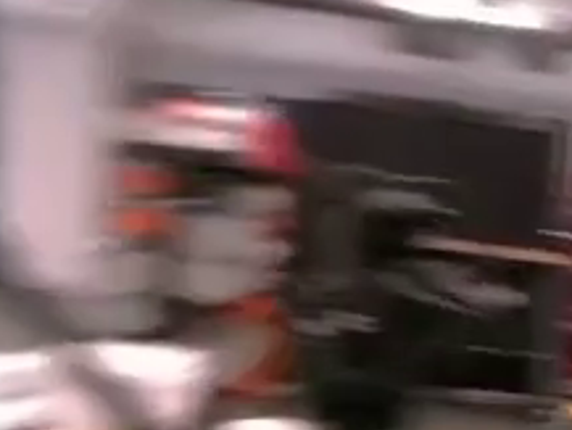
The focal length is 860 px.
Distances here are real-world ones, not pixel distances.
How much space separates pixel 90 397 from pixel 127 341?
86.48 inches

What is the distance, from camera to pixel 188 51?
4712 millimetres

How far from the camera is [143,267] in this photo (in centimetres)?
292.7

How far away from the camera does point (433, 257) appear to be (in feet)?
2.07

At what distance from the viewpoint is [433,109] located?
448.7 cm

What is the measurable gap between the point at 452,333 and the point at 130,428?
325mm

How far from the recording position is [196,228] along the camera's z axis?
2.97 meters

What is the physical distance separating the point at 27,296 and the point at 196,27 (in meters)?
4.06

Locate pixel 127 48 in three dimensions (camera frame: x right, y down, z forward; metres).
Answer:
(-0.758, -0.828, 4.767)

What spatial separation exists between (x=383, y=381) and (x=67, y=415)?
1.074 ft

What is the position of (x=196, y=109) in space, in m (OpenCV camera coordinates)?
(-0.263, -0.328, 2.915)

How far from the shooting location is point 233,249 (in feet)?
9.86

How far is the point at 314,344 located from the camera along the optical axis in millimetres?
629

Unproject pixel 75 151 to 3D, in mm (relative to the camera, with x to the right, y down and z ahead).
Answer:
(-1028, -304, 4783)

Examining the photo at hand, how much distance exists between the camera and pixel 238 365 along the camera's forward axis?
3246mm

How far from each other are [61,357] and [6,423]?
123 mm

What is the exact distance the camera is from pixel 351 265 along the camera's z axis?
24.78 inches
